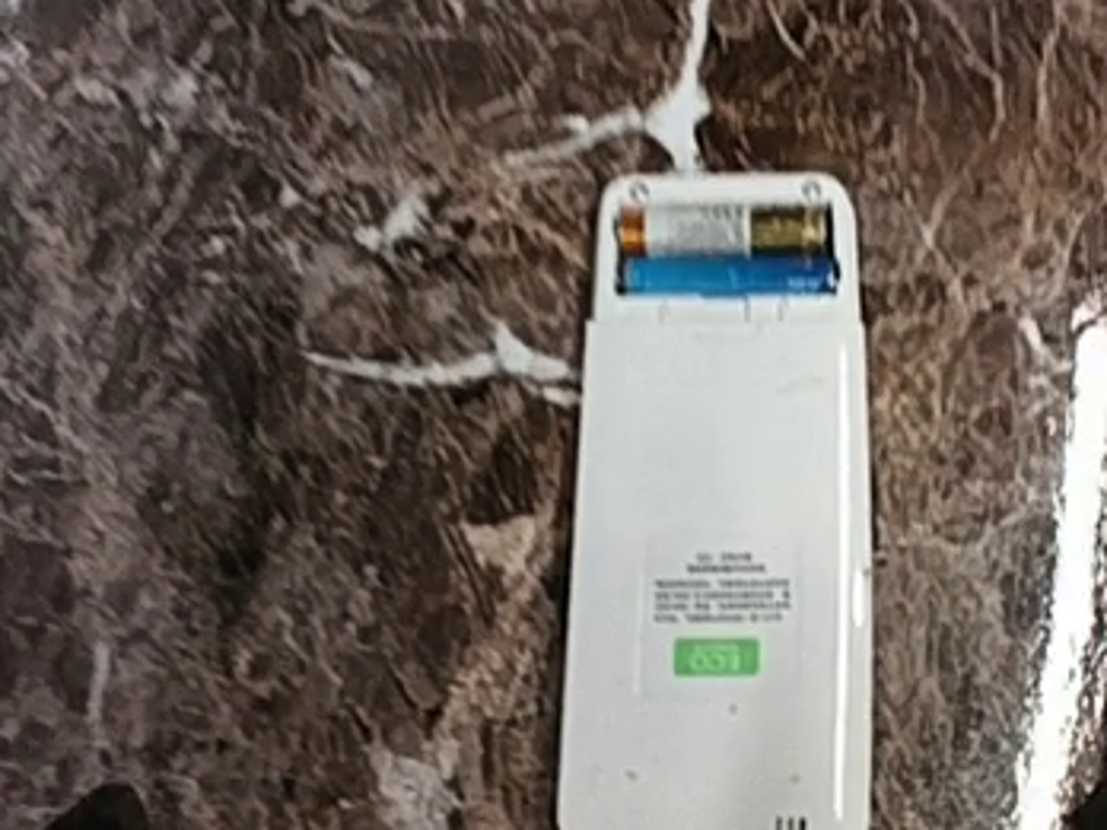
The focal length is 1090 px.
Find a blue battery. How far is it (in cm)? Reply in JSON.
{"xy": [669, 271], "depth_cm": 22.0}
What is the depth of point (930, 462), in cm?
20.9
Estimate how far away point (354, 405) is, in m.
0.23
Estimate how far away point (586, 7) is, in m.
0.27
